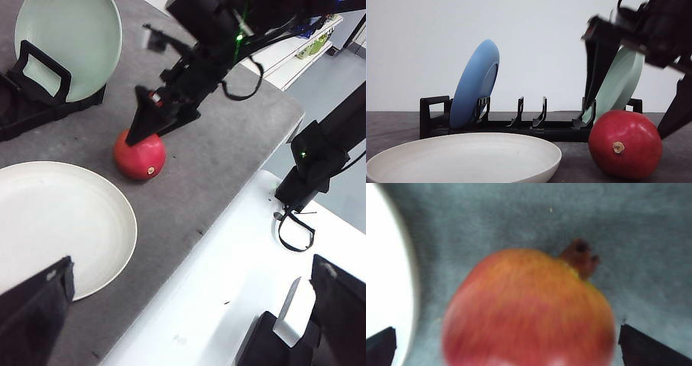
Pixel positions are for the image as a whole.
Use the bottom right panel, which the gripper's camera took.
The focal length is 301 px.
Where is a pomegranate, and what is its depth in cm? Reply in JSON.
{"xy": [529, 334], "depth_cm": 10.6}
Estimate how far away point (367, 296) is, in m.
0.219
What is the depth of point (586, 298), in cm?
11.8
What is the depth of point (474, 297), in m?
0.122
